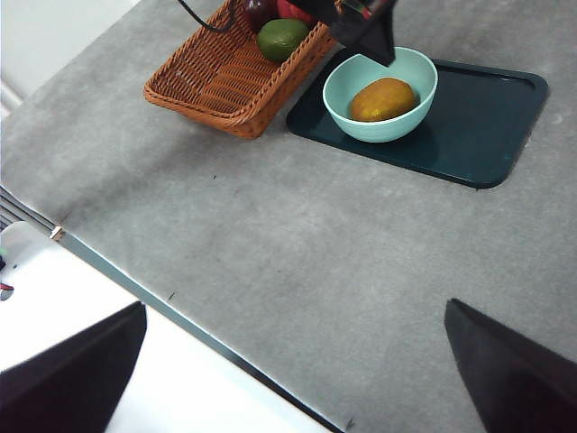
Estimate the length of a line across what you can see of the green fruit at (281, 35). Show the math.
True span ≈ 6.3 cm
Edges: (263, 54), (298, 19)
Span in pixels = √((298 − 263)² + (54 − 19)²) = 49 px
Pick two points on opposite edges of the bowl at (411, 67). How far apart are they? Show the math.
True span ≈ 11.4 cm
Edges: (326, 106), (436, 86)
Span in pixels = √((436 − 326)² + (106 − 86)²) = 112 px
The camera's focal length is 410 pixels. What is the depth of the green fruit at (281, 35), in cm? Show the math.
Depth = focal length × true span ÷ span in pixels = 410 × 6.3 ÷ 49 = 52.7 cm
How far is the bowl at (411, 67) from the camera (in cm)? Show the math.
Depth = focal length × true span ÷ span in pixels = 410 × 11.4 ÷ 112 = 41.7 cm
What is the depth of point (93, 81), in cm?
71.9
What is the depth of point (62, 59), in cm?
134.7
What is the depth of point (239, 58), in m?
0.619
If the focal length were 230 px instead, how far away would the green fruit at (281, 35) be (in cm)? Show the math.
Depth = focal length × true span ÷ span in pixels = 230 × 6.3 ÷ 49 = 29.6 cm
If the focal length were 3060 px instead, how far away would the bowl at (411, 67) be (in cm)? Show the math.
Depth = focal length × true span ÷ span in pixels = 3060 × 11.4 ÷ 112 = 311.5 cm
